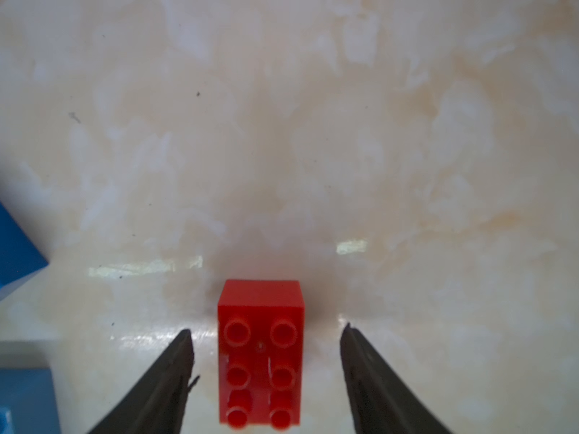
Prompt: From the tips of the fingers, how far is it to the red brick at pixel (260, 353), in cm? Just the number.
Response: 1.3

